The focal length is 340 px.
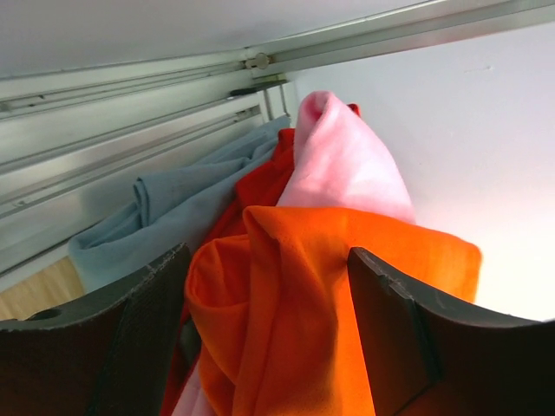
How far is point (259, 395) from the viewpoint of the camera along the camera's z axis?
0.382 feet

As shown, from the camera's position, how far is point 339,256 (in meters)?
0.14

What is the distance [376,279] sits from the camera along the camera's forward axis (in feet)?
0.36

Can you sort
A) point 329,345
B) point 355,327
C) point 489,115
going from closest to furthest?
1. point 329,345
2. point 355,327
3. point 489,115

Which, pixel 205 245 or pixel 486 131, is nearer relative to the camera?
pixel 205 245

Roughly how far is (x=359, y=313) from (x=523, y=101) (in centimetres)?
23.5

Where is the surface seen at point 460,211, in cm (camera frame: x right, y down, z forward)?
(17.0, 0.2, 31.5)

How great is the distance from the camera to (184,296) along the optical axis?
12.7cm

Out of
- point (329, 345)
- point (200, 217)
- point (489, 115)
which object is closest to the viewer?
point (329, 345)

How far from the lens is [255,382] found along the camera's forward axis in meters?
0.12

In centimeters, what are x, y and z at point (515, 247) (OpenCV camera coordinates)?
(21.5, 3.4, 30.5)

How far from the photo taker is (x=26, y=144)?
170mm

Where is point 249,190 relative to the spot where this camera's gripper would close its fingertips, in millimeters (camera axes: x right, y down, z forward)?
(-14, -30, 55)

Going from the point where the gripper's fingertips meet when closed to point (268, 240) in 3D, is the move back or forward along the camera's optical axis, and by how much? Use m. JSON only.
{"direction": "back", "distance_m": 0.022}

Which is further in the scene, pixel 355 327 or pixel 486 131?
pixel 486 131

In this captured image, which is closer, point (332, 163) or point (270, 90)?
point (332, 163)

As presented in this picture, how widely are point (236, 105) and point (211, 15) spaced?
0.389 ft

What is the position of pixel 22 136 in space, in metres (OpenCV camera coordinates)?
(-0.129, -0.037, 0.170)

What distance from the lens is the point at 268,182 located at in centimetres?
20.6

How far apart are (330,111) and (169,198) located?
9.6 centimetres

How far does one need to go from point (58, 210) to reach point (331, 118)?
14.4 cm

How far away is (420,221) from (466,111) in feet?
0.36

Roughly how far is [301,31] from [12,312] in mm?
274

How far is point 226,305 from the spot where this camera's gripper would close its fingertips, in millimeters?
32

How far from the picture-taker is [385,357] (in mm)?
102

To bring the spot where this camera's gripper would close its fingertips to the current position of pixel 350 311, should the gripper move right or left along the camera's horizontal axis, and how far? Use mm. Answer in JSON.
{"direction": "right", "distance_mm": 33}

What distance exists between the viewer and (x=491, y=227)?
12.12 inches
